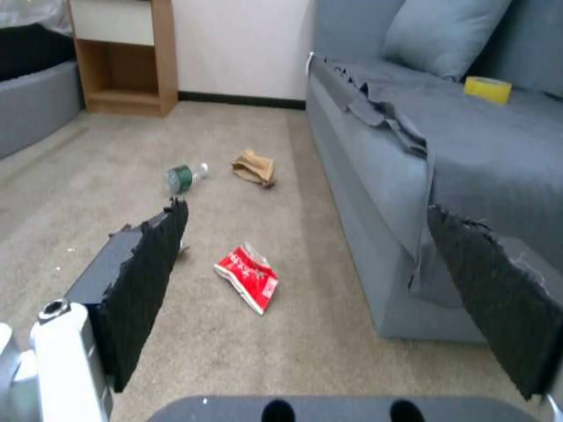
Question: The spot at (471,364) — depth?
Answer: Depth: 575 millimeters.

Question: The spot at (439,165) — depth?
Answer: Depth: 427 millimeters.

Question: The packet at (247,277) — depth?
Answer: Depth: 686 millimeters.

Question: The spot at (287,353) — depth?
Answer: Depth: 564 millimeters.

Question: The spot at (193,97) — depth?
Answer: Depth: 1837 millimeters.

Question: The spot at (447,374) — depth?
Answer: Depth: 558 millimeters.

